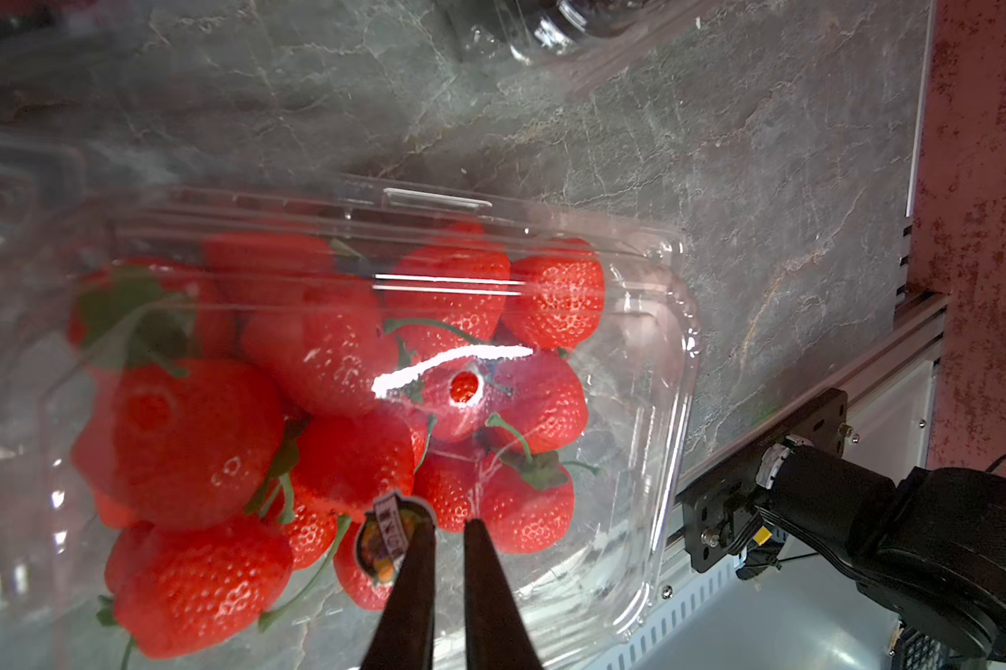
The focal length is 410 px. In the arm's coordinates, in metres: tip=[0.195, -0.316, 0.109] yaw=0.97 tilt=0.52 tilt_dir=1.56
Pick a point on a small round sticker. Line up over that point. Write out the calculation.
Small round sticker: at (386, 541)
Spot straight below the gripper: (409, 475)
Error right in the picture ~ -0.013 m
Error up in the picture ~ 0.000 m
Picture right, in the arm's axes = (cos(yaw), sin(yaw)) = (cos(0.97), sin(0.97)) = (0.565, 0.825)
Picture up, in the arm's axes = (-sin(yaw), cos(yaw)) = (-0.825, 0.565)
Move = error right * picture right + error up * picture up = -0.013 * (0.565, 0.825) + 0.000 * (-0.825, 0.565) = (-0.007, -0.011) m
Target = tip + move = (0.195, -0.316) + (-0.007, -0.011) = (0.188, -0.327) m
Distance to move = sqrt((-0.007)**2 + (-0.011)**2) = 0.013 m
Lined up already (within 0.02 m)? 0.013 < 0.02, so yes
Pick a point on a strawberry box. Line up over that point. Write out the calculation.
Strawberry box: at (316, 361)
Spot straight below the gripper: (409, 475)
Error right in the picture ~ -0.023 m
Error up in the picture ~ 0.035 m
Picture right, in the arm's axes = (cos(yaw), sin(yaw)) = (cos(0.97), sin(0.97)) = (0.565, 0.825)
Picture up, in the arm's axes = (-sin(yaw), cos(yaw)) = (-0.825, 0.565)
Move = error right * picture right + error up * picture up = -0.023 * (0.565, 0.825) + 0.035 * (-0.825, 0.565) = (-0.042, 0.001) m
Target = tip + move = (0.195, -0.316) + (-0.042, 0.001) = (0.153, -0.315) m
Distance to move = sqrt((-0.042)**2 + 0.001**2) = 0.042 m
Lined up already (within 0.02 m)? 0.042 >= 0.02, so no
